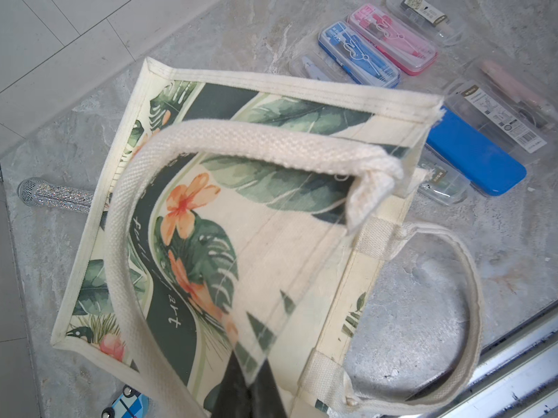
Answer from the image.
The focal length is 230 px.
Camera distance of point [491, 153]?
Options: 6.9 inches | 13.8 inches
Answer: 13.8 inches
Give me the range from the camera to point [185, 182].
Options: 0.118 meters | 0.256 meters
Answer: 0.118 meters
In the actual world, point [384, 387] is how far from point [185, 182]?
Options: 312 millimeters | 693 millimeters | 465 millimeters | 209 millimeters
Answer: 312 millimeters
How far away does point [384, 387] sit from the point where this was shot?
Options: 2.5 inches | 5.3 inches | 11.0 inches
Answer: 11.0 inches
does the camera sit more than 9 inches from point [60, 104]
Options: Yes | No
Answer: Yes
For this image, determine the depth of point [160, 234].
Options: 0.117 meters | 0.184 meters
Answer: 0.117 meters
